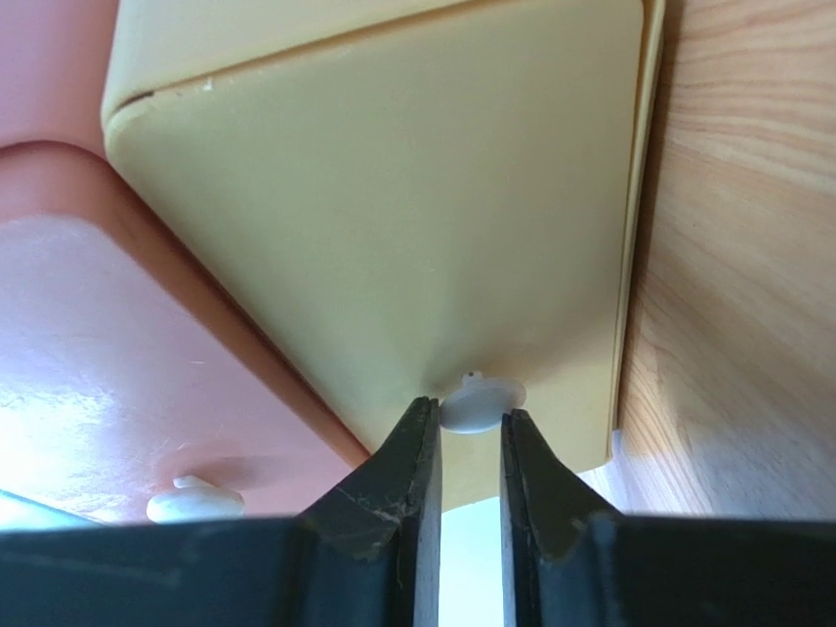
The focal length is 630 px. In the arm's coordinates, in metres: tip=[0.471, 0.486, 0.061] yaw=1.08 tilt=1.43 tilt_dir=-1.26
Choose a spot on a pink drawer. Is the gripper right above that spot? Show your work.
Pink drawer: pixel (9, 337)
Where the gripper would land: (476, 422)
Error right in the image ≈ -0.038 m
Error up in the image ≈ 0.054 m
Image right, in the arm's axes = (cos(yaw), sin(yaw)) = (cos(1.08), sin(1.08)) = (0.471, 0.882)
Image up, in the arm's axes = (-sin(yaw), cos(yaw)) = (-0.882, 0.471)
Move = error right × image right + error up × image up = -0.038 × (0.471, 0.882) + 0.054 × (-0.882, 0.471) = (-0.066, -0.008) m
Target = tip + move = (0.471, 0.486) + (-0.066, -0.008) = (0.405, 0.478) m
Distance to move = √((-0.066)² + (-0.008)²) = 0.066 m
Lined up (within 0.02 m)? 0.066 ≥ 0.02, so no
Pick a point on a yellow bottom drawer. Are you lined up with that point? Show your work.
Yellow bottom drawer: pixel (420, 220)
Where the gripper would land: (476, 422)
Error right in the image ≈ -0.043 m
Error up in the image ≈ 0.045 m
Image right, in the arm's axes = (cos(yaw), sin(yaw)) = (cos(1.08), sin(1.08)) = (0.471, 0.882)
Image up, in the arm's axes = (-sin(yaw), cos(yaw)) = (-0.882, 0.471)
Move = error right × image right + error up × image up = -0.043 × (0.471, 0.882) + 0.045 × (-0.882, 0.471) = (-0.060, -0.017) m
Target = tip + move = (0.471, 0.486) + (-0.060, -0.017) = (0.411, 0.469) m
Distance to move = √((-0.060)² + (-0.017)²) = 0.062 m
Lined up (within 0.02 m)? 0.062 ≥ 0.02, so no
